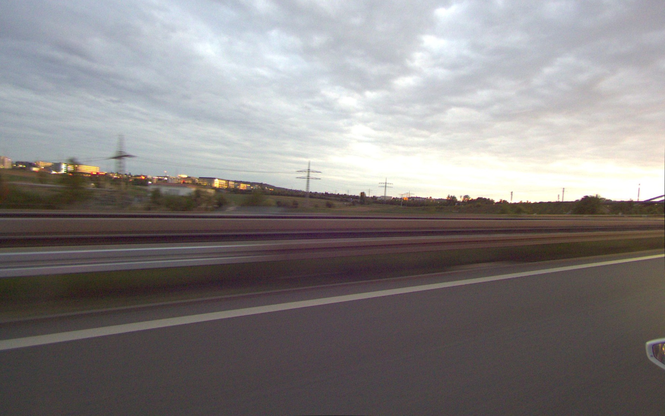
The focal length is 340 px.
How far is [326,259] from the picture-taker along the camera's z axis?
779 centimetres

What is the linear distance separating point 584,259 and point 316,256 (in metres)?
9.35

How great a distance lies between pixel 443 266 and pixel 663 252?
11.7 meters

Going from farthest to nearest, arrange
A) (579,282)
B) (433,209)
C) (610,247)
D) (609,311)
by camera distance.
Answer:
1. (433,209)
2. (610,247)
3. (579,282)
4. (609,311)

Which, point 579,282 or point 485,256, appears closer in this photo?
point 579,282

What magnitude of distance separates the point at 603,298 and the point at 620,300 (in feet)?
0.76

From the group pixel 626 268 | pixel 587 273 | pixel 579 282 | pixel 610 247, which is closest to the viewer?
pixel 579 282

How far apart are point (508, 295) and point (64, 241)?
8645 millimetres

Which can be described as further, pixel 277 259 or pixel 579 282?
pixel 579 282

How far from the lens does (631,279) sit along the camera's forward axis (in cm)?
788

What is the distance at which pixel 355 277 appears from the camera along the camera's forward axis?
700 cm

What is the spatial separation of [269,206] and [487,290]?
42.8 meters

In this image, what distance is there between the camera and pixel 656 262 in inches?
426

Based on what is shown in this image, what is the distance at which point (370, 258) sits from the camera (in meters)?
8.27

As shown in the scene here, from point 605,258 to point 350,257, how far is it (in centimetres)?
949

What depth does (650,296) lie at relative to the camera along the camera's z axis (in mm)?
6279

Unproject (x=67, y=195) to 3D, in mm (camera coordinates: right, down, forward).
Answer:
(-61230, -3376, 77927)

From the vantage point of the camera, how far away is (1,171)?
7373 centimetres

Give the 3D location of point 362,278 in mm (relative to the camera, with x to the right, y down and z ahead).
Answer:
(553, 1320, 6843)

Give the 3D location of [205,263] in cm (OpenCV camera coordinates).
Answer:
(-212, 83, 559)

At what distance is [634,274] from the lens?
27.7 ft

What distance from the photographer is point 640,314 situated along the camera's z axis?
5108mm

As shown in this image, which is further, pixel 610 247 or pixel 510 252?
pixel 610 247
